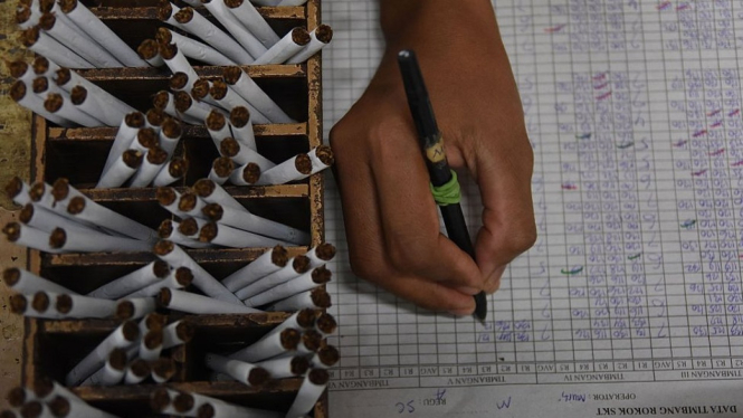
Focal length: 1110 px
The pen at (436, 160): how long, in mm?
138 mm
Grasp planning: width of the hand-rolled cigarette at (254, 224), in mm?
8 mm
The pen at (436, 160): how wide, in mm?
9 mm
